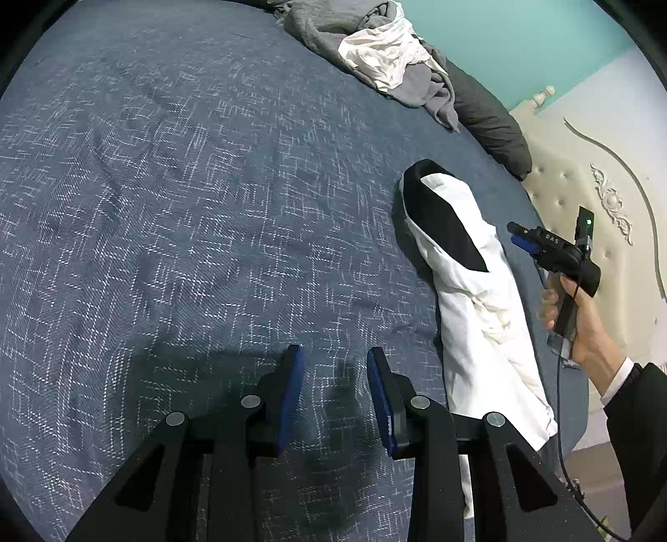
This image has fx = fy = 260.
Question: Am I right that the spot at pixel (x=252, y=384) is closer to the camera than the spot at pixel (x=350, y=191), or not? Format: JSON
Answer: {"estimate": true}

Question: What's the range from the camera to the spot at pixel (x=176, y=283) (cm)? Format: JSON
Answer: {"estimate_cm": 10.8}

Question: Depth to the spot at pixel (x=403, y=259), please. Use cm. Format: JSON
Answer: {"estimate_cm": 20.3}

